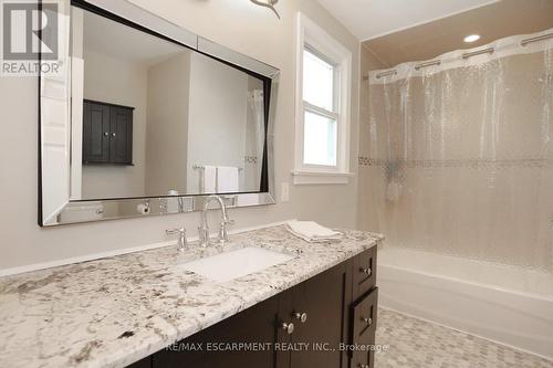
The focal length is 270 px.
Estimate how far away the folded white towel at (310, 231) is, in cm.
147.9
